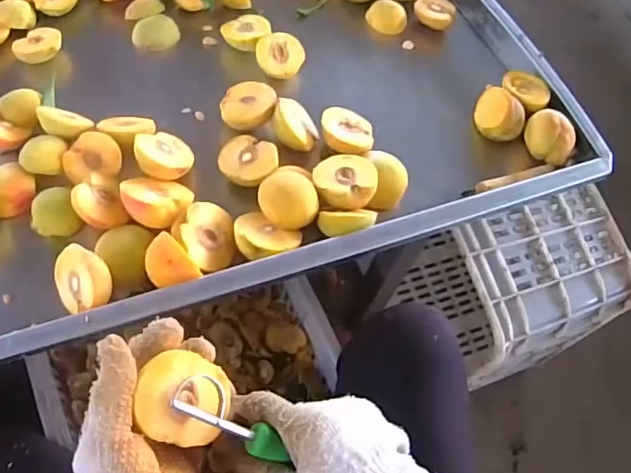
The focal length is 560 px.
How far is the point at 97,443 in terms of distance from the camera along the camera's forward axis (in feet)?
0.96

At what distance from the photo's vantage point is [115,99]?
65.0 centimetres

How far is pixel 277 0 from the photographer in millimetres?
771

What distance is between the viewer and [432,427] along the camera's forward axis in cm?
48.0

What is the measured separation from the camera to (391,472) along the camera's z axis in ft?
1.11

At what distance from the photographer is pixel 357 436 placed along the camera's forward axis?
345 millimetres

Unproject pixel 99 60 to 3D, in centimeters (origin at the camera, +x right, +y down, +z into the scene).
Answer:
(-27.7, -24.4, 69.1)

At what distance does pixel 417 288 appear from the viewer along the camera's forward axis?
1.03 meters

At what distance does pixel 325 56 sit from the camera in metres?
0.72

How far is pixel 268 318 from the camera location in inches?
28.52
